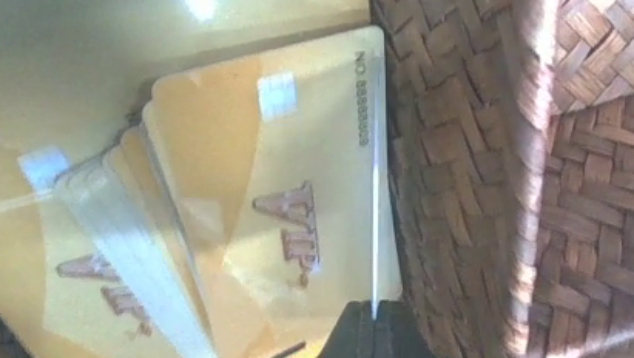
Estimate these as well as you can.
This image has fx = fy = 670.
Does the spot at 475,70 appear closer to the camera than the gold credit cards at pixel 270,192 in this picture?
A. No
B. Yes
B.
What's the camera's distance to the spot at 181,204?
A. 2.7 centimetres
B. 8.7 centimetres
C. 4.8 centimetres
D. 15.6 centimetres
D.
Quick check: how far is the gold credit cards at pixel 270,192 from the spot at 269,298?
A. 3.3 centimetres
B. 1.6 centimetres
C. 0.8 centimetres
A.
